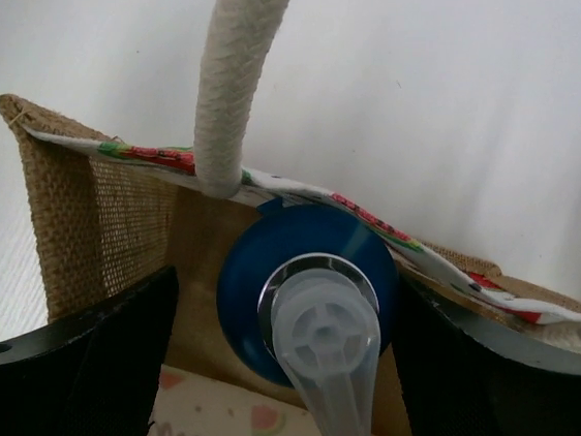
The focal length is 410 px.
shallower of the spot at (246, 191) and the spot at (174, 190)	the spot at (246, 191)
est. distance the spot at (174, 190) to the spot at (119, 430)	150 millimeters
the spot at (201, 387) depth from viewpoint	219 millimeters
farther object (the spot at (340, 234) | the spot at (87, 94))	the spot at (87, 94)
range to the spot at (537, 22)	270 millimeters
